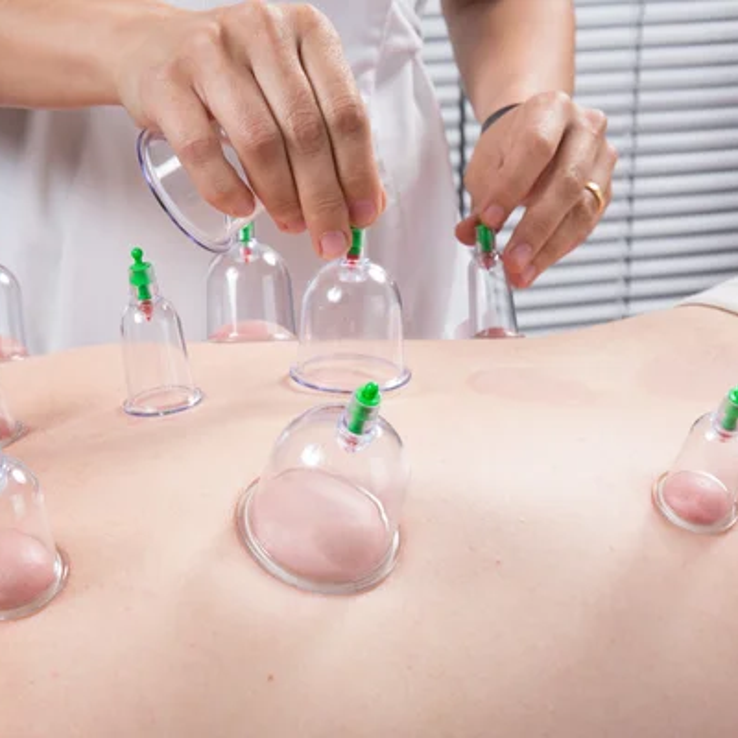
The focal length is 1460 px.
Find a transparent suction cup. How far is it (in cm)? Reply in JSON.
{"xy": [329, 499], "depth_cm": 56.7}
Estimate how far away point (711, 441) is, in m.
0.587
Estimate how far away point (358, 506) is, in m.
0.561
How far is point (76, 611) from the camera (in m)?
0.521
